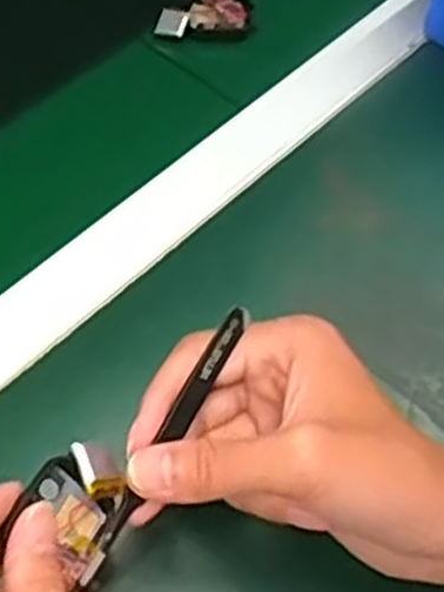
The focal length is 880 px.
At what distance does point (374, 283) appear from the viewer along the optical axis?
18.90 inches

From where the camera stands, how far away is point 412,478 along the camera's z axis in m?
0.335

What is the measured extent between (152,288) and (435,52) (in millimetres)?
264

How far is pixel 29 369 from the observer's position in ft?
1.406

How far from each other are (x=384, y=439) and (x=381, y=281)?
15.8 cm

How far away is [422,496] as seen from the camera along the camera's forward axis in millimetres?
334

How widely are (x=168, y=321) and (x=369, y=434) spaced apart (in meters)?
0.146

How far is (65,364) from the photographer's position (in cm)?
43.4

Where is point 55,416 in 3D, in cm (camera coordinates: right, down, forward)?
(-8.2, 5.8, 42.9)

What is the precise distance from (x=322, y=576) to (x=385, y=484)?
0.094 meters

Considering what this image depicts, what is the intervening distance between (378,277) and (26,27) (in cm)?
91.2

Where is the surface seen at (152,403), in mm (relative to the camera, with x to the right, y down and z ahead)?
(-28, 41, 343)

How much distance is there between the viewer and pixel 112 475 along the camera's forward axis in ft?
1.101

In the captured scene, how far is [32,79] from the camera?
1.302 meters

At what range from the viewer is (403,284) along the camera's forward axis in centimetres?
48.5

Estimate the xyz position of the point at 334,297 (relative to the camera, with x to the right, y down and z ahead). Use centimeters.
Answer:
(5.6, 0.0, 46.8)

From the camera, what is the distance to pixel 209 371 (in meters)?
0.353
